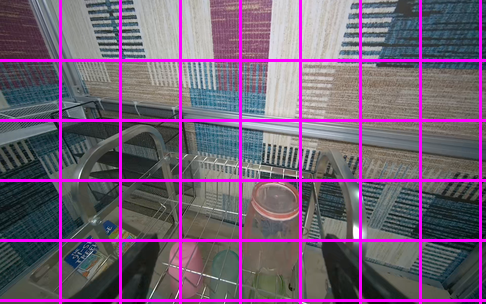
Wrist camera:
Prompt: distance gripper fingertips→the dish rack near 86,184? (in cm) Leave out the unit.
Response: 23.1

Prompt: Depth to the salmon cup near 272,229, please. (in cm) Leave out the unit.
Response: 19.8

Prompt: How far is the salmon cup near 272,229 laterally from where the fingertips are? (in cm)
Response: 3.9 right

